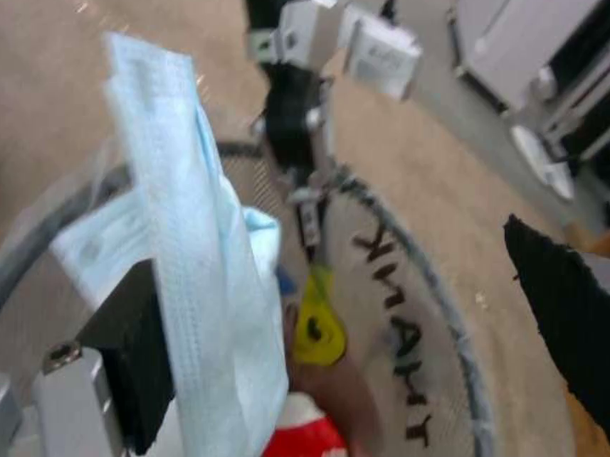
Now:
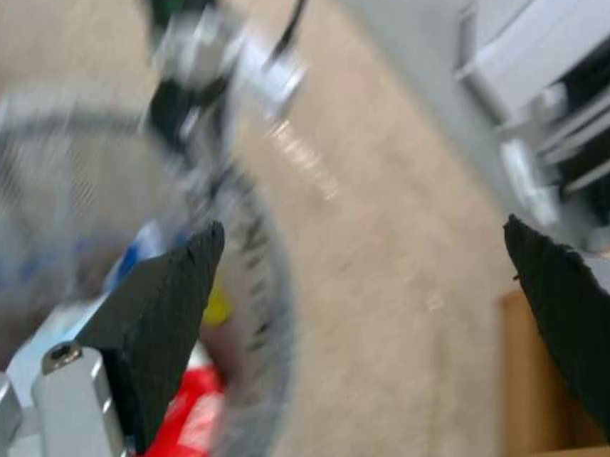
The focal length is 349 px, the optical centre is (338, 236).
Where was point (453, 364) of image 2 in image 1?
[513, 359]
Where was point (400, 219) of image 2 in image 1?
[433, 223]
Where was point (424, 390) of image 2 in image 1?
[492, 393]
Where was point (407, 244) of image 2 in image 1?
[445, 246]
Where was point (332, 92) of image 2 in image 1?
[346, 111]
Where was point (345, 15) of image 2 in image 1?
hidden
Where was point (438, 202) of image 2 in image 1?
[465, 198]
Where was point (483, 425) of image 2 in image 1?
[555, 417]
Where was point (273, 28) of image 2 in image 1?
hidden
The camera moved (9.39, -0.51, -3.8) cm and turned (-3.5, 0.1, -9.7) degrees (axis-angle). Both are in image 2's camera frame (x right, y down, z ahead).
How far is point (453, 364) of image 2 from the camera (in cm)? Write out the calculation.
Match in image 1: (513, 359)
Lens distortion: small, but non-square pixels can throw off triangulation
Depth by eye ≈ 95.9 cm
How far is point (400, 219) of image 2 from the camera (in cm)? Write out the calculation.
Match in image 1: (433, 223)
Lens distortion: small
Without the rotation = (433, 223) rotated by (3.5, -0.1, 9.7) degrees = (435, 218)
Parallax in x = 435 - 400 = 35 px
Pixels from centre = 435 - 338 = 97 px
Depth = (focal length · move right - pixels from centre · move ahead) / parallax = (349 · 9.39 - 97 · (-3.8)) / 35 = (3277.11 - (-368.6)) / 35 = 3645.71 / 35 = 104.2 cm
